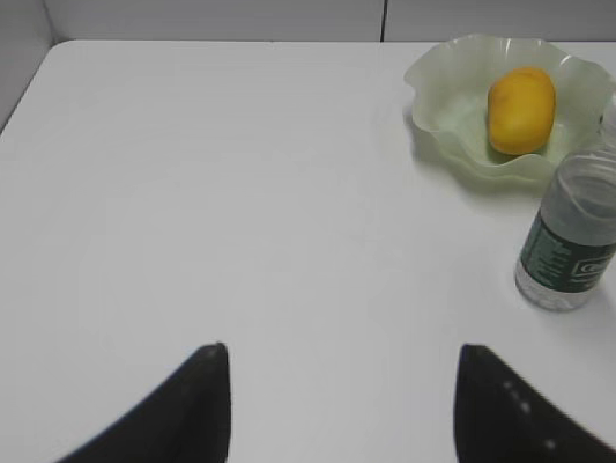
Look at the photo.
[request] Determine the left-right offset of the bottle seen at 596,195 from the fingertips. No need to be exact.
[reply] Right 162 millimetres.
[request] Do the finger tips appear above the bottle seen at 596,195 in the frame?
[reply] No.
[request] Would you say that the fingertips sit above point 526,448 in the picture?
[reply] Yes.
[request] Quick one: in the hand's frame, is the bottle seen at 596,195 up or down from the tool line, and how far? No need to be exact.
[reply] Down 32 millimetres.
